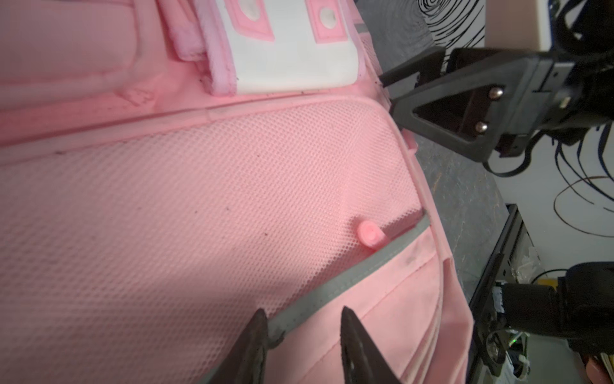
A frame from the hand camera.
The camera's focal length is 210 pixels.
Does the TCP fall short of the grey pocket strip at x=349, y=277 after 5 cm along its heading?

no

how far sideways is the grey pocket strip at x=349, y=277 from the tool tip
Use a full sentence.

Measured left/right from the fingertips, the grey pocket strip at x=349, y=277 sits 2.5 cm to the right.

